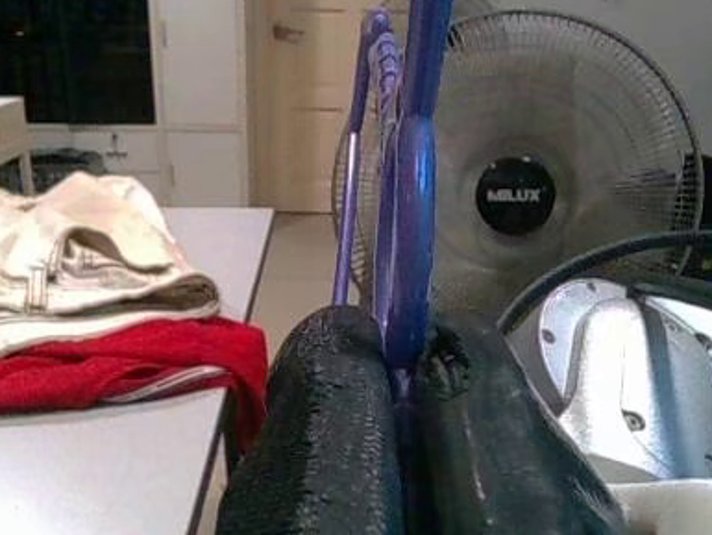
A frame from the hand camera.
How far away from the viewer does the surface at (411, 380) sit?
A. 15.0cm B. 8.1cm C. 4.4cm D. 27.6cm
B. 8.1cm
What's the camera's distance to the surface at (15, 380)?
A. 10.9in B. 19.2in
B. 19.2in
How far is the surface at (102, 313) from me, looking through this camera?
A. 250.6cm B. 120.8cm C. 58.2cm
C. 58.2cm
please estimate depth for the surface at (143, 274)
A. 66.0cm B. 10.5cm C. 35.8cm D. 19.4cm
A. 66.0cm
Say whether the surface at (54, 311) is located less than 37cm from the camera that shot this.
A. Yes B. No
B. No
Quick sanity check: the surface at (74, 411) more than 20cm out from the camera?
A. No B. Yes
B. Yes
